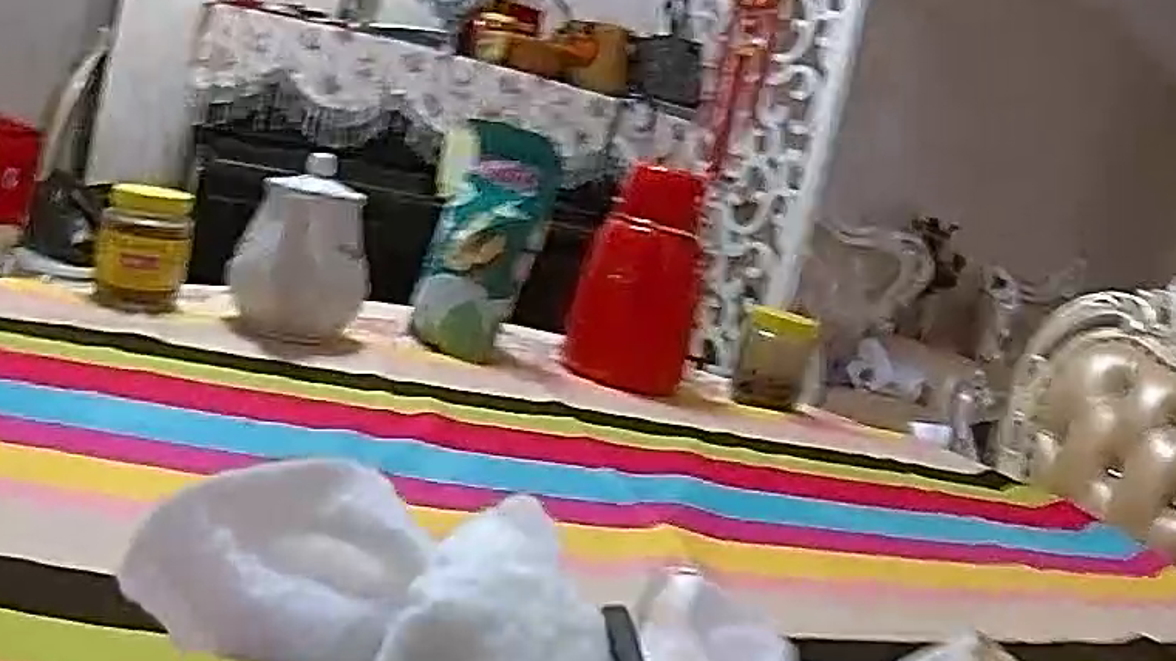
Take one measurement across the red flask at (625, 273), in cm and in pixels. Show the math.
True size: about 12.4 cm
Opposite edges: (585, 265), (700, 289)
Size in pixels = sqrt((700 - 585)^2 + (289 - 265)^2) = 117 px
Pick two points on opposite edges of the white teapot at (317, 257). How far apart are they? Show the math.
True size: about 12.2 cm
Opposite edges: (245, 225), (368, 281)
Size in pixels = sqrt((368 - 245)^2 + (281 - 225)^2) = 135 px
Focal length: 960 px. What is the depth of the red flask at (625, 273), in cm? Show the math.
Distance = focal length * true size / size in pixels = 960 * 12.4 / 117 = 101.7 cm
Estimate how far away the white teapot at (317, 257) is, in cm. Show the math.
Distance = focal length * true size / size in pixels = 960 * 12.2 / 135 = 86.8 cm
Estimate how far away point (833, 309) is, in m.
3.401
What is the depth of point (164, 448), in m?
0.550
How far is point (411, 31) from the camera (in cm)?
266.9
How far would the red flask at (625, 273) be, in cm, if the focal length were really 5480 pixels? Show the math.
Distance = focal length * true size / size in pixels = 5480 * 12.4 / 117 = 580.8 cm
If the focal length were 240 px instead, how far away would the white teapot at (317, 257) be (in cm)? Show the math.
Distance = focal length * true size / size in pixels = 240 * 12.2 / 135 = 21.7 cm
